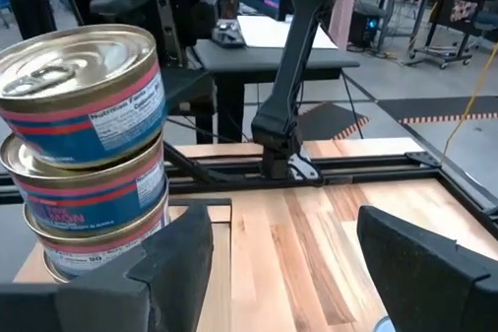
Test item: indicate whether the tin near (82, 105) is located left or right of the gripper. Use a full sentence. In this image, the tin near (82, 105) sits on the gripper's left.
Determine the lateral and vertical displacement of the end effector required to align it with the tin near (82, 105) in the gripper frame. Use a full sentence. The sideways and vertical offset from the gripper's axis to the tin near (82, 105) is 9.1 cm left and 2.9 cm up.
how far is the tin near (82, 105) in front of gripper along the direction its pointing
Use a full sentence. Projected onto the approach axis, the distance from the fingertips to the tin near (82, 105) comes to 4.7 cm.
